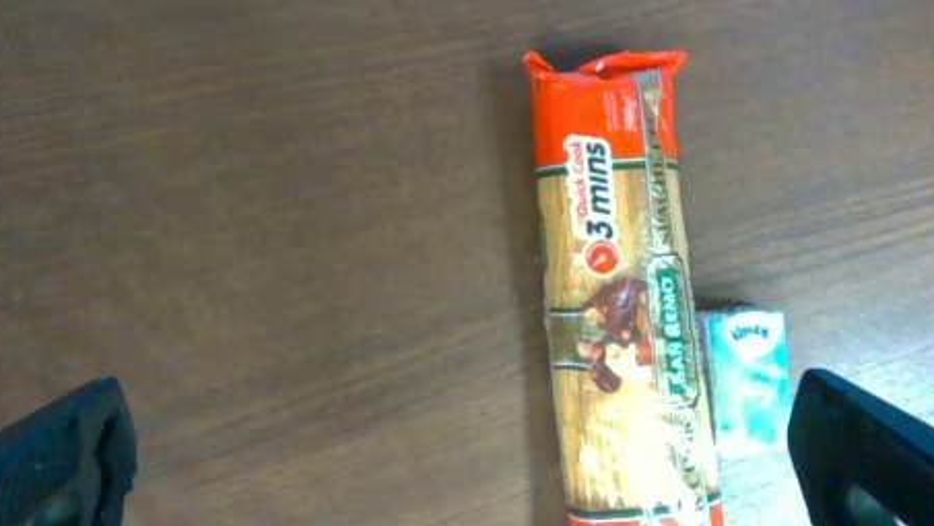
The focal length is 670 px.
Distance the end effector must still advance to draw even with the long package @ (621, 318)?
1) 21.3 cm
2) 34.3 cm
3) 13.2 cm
1
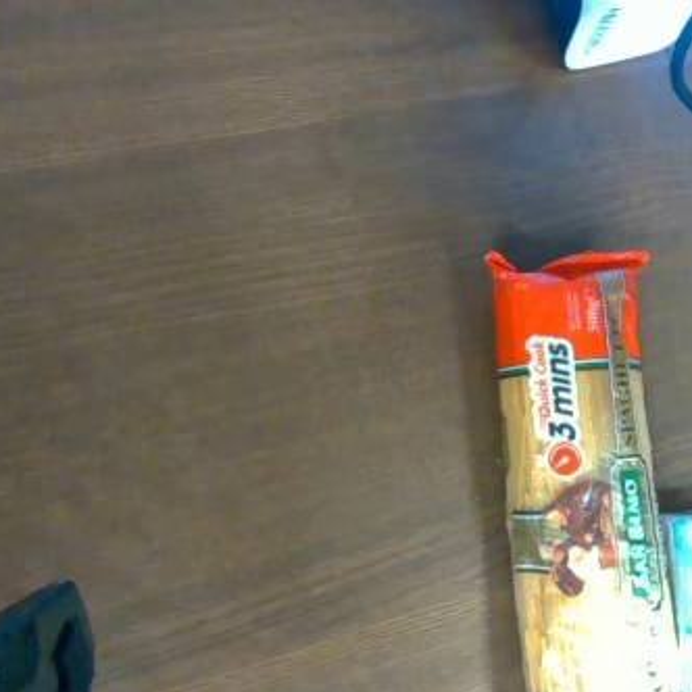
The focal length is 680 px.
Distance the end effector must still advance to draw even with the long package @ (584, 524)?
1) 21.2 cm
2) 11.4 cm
1
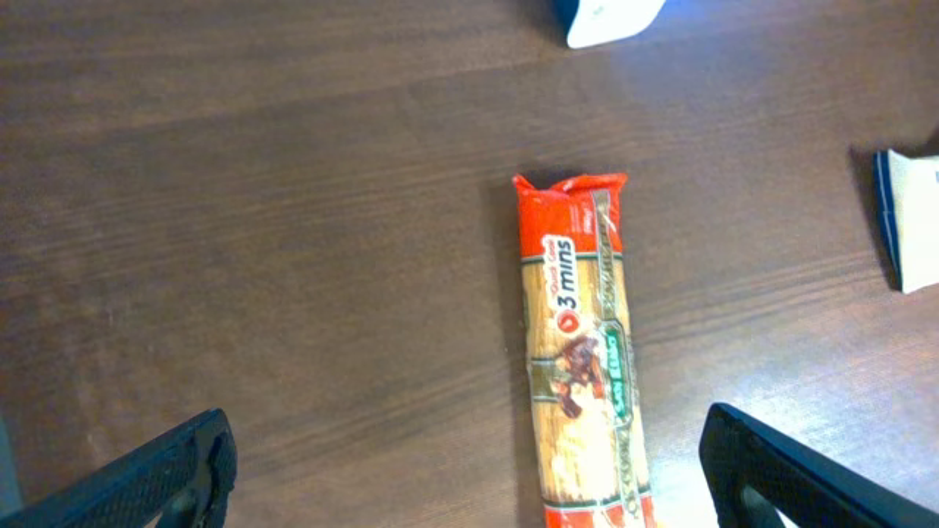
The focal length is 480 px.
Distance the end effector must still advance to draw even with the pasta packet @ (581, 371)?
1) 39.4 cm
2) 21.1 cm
2
